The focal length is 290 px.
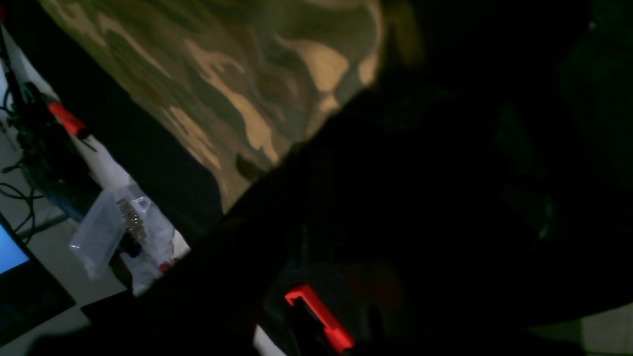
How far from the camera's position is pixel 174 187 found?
0.847 ft

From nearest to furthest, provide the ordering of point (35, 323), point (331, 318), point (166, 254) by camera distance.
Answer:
point (331, 318)
point (166, 254)
point (35, 323)

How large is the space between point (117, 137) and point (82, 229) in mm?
107

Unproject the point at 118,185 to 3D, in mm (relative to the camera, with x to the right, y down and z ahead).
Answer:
(-300, 12, 431)

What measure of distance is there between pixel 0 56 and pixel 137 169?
43.1 centimetres

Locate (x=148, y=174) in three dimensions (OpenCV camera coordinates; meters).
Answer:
(-0.168, -0.004, 0.286)

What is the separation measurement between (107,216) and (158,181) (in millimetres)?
123

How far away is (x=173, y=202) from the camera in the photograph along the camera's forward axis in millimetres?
286

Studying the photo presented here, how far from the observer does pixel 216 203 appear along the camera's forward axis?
21.8 cm

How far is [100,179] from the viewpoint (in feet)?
1.620

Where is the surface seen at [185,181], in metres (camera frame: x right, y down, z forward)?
(-0.108, 0.003, 0.235)

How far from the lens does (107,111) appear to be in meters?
0.271

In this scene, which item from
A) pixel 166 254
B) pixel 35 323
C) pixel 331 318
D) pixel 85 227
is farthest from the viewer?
pixel 35 323

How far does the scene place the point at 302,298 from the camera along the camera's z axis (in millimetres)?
206

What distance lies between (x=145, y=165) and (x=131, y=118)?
0.056m

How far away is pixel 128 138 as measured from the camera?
27.1 cm

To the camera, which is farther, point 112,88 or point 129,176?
point 129,176

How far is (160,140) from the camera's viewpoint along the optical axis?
22.5 centimetres

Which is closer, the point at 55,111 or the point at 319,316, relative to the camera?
the point at 319,316

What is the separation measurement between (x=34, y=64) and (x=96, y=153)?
0.127 m

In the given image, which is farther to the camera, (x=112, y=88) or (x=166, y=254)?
(x=166, y=254)

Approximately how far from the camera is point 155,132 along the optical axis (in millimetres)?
223

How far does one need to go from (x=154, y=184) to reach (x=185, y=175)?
92 millimetres
